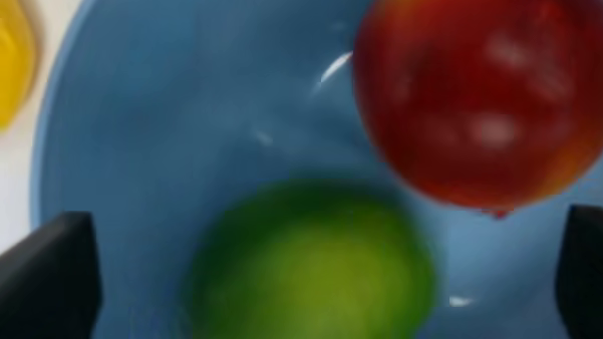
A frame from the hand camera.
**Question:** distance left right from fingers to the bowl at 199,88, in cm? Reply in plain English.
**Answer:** The off-center distance of the bowl at 199,88 from the gripper centerline is 4.3 centimetres left.

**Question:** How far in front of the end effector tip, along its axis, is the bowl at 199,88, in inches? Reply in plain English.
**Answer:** Counting only the direction the gripper points, the bowl at 199,88 is ahead of the jaw tips by 3.9 inches.

